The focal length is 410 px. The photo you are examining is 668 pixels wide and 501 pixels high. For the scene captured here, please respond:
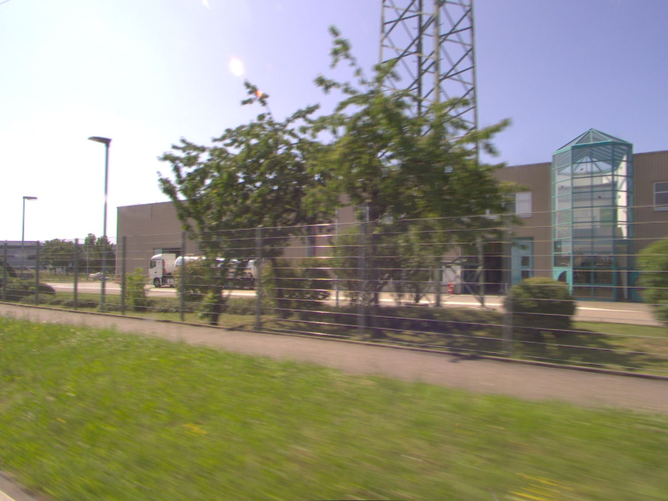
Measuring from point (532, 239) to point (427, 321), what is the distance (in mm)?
26911

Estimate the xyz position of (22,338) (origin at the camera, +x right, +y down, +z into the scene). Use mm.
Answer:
(-5513, 1502, 7569)

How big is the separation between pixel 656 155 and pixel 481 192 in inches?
1143

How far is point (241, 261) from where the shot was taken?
1023 centimetres

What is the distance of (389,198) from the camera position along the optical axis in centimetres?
865

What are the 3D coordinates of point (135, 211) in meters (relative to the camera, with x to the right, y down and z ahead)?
(-26.92, -5.03, 57.54)

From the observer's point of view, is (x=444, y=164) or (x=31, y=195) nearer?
(x=444, y=164)

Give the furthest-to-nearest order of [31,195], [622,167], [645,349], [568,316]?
[31,195]
[622,167]
[568,316]
[645,349]

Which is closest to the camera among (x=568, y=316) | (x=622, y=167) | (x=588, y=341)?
(x=588, y=341)

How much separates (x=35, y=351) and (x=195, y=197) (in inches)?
187

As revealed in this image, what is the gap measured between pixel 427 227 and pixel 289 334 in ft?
13.2

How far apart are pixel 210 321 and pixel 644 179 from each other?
3200 cm

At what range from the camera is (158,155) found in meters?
10.4

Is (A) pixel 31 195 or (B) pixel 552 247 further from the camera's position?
(A) pixel 31 195

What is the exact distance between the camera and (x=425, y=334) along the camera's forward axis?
361 inches

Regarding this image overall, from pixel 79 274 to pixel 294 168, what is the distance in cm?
717

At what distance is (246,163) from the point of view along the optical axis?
11278mm

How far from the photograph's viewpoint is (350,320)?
34.4 feet

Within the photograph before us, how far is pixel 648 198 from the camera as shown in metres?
28.2

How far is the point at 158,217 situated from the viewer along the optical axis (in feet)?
181

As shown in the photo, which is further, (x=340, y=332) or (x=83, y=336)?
(x=340, y=332)

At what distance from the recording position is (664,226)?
90.9ft

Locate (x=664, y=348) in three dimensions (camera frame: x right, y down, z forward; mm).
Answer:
(5876, 1673, 6963)
